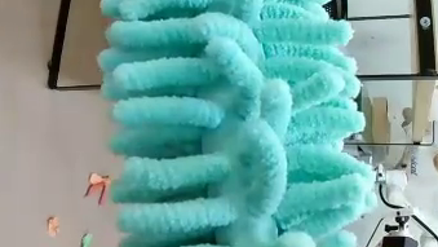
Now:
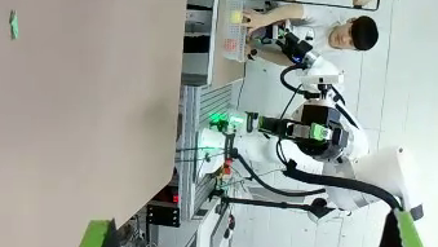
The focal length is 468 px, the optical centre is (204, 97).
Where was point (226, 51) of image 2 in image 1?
hidden
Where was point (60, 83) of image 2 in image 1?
hidden
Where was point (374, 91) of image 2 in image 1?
out of view
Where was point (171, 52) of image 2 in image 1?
hidden
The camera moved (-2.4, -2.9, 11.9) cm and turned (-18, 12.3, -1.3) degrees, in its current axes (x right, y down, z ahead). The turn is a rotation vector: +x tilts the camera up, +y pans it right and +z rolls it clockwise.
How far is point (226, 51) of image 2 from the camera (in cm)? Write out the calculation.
Same point in image 1: hidden, so can't triangulate
Depth by eye ≈ 217.9 cm
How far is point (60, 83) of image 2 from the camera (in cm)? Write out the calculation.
Same point in image 1: hidden, so can't triangulate
Depth by eye ≈ 52.2 cm
